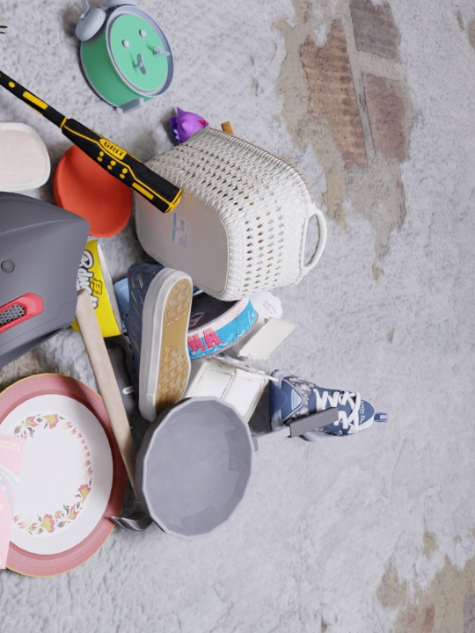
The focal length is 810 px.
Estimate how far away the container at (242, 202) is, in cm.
105.2
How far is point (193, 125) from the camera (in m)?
1.15
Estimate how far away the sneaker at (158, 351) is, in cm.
100.5
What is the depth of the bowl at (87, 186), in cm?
102.2
